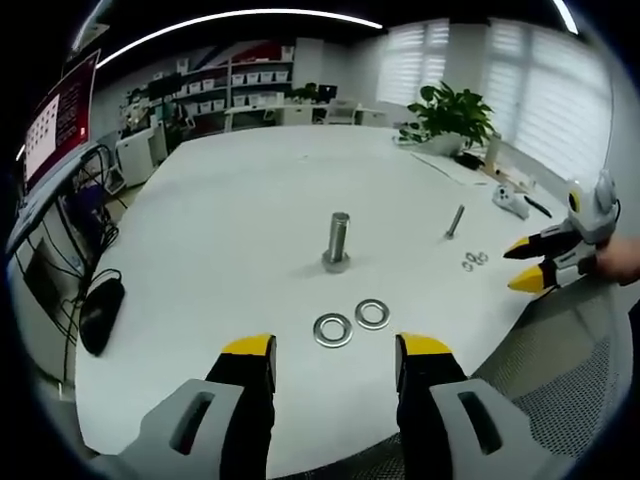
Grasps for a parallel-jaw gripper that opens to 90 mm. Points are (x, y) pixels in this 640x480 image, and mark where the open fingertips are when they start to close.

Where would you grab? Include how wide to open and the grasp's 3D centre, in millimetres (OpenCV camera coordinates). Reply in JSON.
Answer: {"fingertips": [[317, 245], [358, 238]], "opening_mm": 47, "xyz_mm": [7, -2, 228]}

